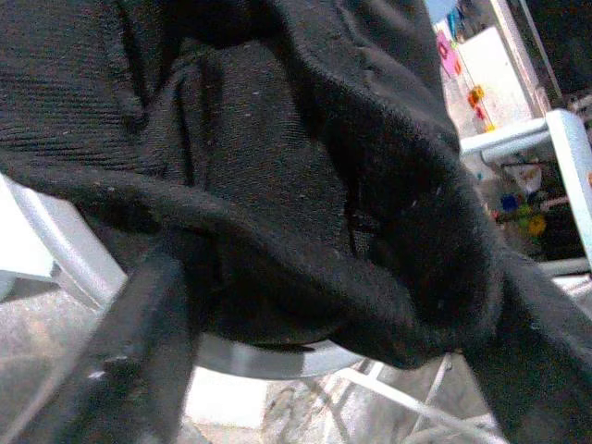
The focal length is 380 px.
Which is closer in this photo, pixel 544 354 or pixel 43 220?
pixel 544 354

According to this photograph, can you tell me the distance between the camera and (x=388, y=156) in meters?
0.082

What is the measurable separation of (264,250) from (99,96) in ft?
0.164

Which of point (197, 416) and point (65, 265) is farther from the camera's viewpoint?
point (197, 416)

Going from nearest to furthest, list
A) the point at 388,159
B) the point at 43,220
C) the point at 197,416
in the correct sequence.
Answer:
the point at 388,159 → the point at 43,220 → the point at 197,416

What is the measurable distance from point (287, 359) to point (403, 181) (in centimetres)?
10.8

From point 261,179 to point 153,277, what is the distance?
0.044 m

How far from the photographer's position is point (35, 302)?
60.3cm

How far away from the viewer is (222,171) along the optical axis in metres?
0.103

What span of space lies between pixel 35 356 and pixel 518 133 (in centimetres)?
152.9

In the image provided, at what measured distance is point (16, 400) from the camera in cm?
56.6

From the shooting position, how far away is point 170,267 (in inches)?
2.70

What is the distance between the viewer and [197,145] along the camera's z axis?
4.06 inches

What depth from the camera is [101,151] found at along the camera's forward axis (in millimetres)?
77

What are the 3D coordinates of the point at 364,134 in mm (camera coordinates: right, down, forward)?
(15, -20, 85)

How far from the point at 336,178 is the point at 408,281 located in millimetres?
36

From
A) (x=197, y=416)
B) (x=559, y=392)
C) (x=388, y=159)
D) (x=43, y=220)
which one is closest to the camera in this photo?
(x=559, y=392)

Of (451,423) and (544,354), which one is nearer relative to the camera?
(544,354)

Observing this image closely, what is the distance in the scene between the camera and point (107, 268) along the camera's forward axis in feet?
0.393

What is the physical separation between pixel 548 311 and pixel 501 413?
2.4 centimetres

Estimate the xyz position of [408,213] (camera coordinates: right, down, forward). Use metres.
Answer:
(0.025, -0.002, 0.088)

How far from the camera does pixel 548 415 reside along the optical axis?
0.207 ft

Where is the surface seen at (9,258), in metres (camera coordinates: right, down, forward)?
(-0.280, 0.033, 0.357)
